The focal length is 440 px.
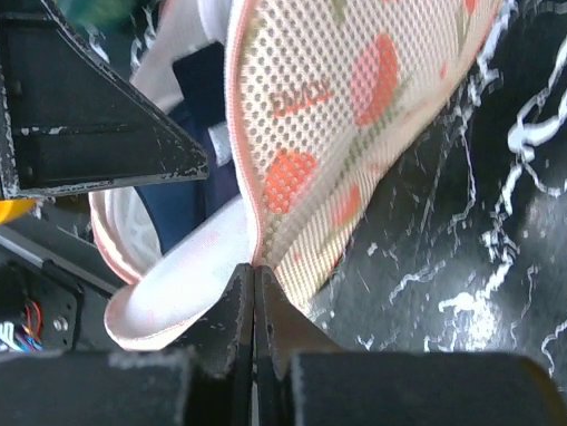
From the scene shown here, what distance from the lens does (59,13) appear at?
0.151m

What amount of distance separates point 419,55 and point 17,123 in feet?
0.509

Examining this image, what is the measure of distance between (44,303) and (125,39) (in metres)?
0.283

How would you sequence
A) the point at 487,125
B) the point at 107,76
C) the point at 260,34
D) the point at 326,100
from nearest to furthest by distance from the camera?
the point at 260,34
the point at 326,100
the point at 107,76
the point at 487,125

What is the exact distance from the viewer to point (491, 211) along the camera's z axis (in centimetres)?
25.6

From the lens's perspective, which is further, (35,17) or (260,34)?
(35,17)

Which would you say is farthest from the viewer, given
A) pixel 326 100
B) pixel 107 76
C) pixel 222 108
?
pixel 222 108

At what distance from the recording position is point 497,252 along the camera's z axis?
0.257m

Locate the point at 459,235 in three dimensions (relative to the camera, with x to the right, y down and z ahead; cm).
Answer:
(10.4, 1.4, 26.5)

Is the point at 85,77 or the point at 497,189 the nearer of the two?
the point at 85,77

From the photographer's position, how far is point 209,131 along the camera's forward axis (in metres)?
0.283

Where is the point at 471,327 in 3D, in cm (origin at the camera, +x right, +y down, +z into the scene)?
(11.3, 6.9, 26.7)

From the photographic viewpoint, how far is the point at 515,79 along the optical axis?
9.63 inches

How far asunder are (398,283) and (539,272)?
0.257ft

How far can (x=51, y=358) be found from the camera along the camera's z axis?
1.27 inches

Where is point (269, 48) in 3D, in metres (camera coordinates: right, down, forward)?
(-0.004, -0.046, 0.123)

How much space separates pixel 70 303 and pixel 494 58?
414 millimetres

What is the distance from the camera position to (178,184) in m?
0.303

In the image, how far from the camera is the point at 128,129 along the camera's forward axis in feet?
0.574

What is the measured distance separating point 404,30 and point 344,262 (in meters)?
0.169

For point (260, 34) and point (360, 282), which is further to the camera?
point (360, 282)

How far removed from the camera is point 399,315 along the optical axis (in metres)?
0.286
